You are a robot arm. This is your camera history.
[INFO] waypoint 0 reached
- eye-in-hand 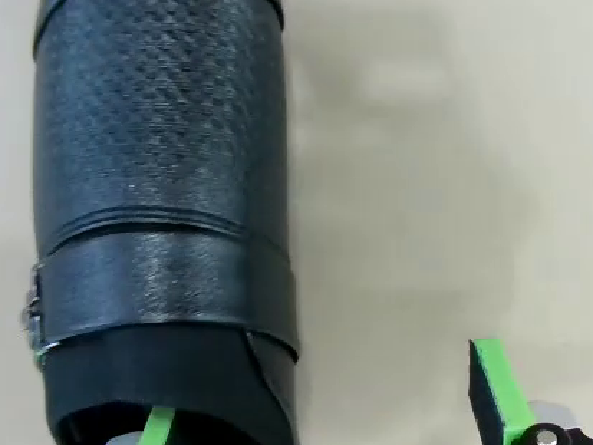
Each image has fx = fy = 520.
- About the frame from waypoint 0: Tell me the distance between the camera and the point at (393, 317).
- ~0.209 m
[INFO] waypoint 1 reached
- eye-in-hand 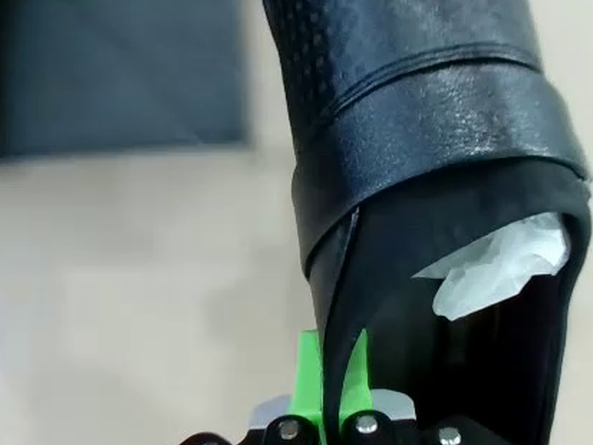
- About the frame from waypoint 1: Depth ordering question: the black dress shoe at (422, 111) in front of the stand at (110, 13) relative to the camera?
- yes
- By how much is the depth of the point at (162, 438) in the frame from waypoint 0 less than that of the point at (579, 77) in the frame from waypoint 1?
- 0.234 m
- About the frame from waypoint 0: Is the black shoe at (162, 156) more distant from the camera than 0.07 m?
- yes
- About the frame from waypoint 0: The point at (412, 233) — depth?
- ~0.199 m
